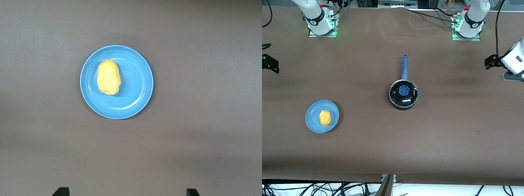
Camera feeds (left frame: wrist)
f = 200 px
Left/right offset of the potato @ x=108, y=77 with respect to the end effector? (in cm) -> left 7.4
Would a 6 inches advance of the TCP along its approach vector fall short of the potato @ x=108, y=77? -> yep
